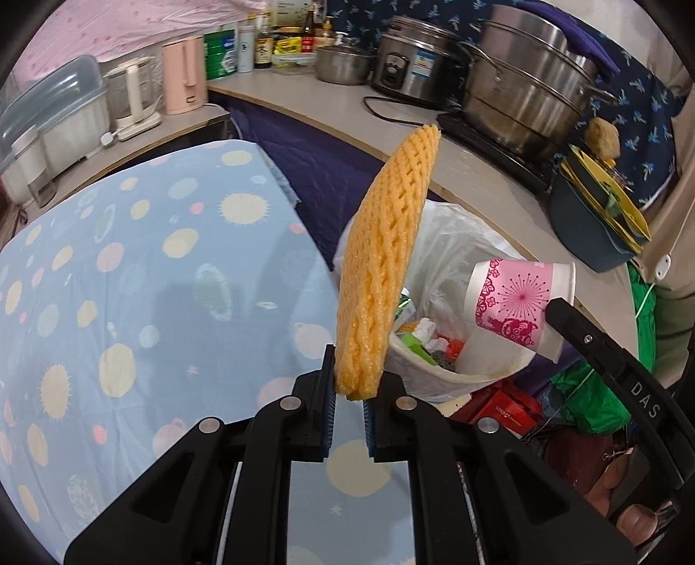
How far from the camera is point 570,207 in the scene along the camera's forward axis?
1.032 ft

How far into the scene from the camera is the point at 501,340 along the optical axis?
31.6cm

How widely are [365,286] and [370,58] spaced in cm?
82.4

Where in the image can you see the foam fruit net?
(382, 265)

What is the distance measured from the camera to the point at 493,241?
319 mm

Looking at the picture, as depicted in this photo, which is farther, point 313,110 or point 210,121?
point 210,121

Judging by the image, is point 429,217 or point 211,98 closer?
point 429,217

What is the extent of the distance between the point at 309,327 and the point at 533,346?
19.0 cm

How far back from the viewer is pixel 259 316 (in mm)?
240

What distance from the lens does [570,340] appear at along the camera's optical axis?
116 mm

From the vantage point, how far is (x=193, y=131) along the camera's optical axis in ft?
1.722

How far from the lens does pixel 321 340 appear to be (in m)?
0.241

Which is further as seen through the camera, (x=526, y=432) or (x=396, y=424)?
(x=526, y=432)

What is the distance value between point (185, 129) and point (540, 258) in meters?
0.794

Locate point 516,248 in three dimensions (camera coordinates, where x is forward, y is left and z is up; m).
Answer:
(0.325, -0.239, 0.047)

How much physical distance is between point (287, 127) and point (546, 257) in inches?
25.05

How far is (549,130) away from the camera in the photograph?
0.358 m

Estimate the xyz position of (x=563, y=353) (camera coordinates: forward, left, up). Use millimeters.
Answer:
(439, -481, -160)
